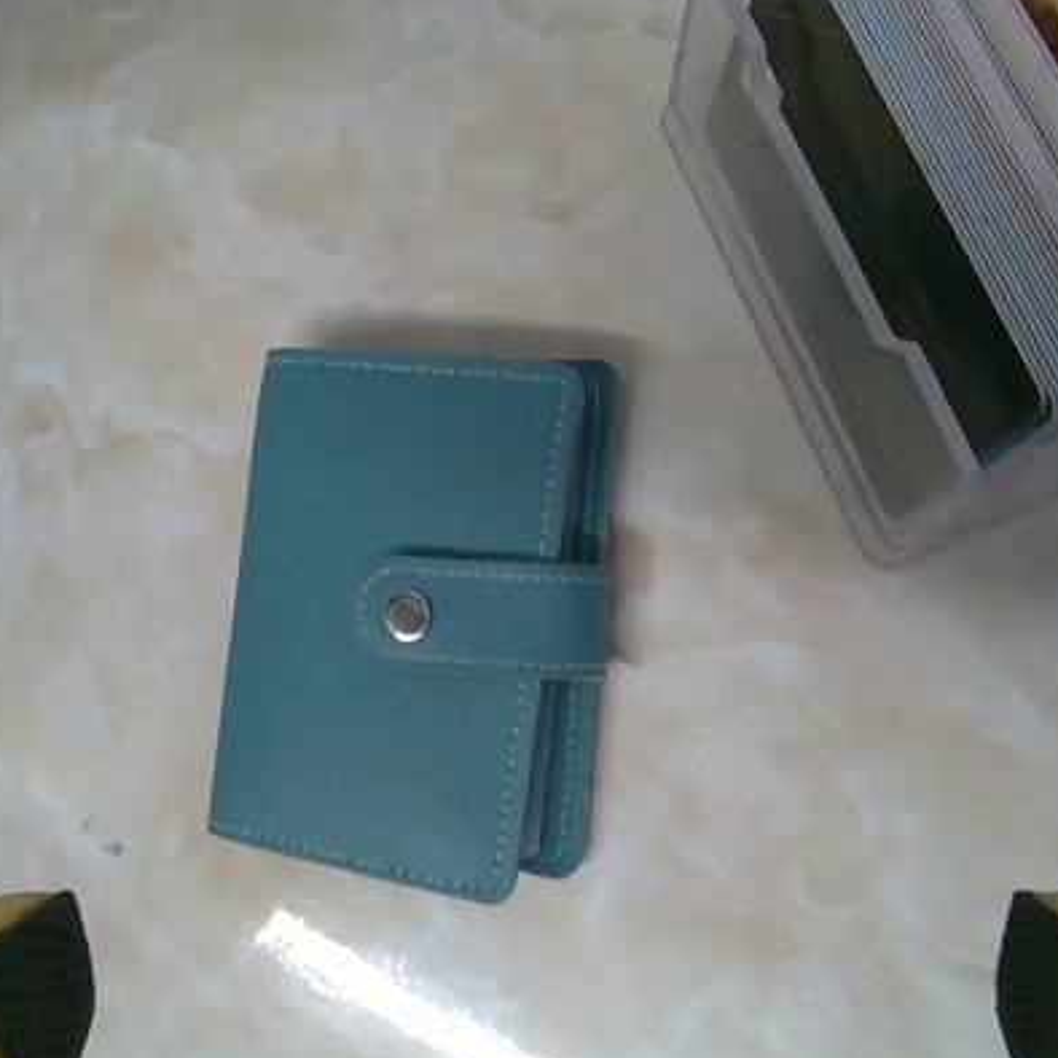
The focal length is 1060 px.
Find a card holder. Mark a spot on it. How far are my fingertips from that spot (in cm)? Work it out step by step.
Where the fingertips would meet: at (547, 945), depth ≈ 9.3 cm
Card holder: at (422, 589), depth ≈ 20.3 cm
Ahead = object depth − fingertip depth = 20.3 − 9.3 = 11.0 cm
Right of the fingertips ≈ -2.3 cm
Down from the fingertips ≈ -2.7 cm
Total distance = √(ahead² + right² + down²) = √(11.0² + (-2.3)² + (-2.7)²) = 11.6 cm
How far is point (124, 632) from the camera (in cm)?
25.4
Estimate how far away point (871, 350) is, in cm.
17.2
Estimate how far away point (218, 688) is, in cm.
24.4
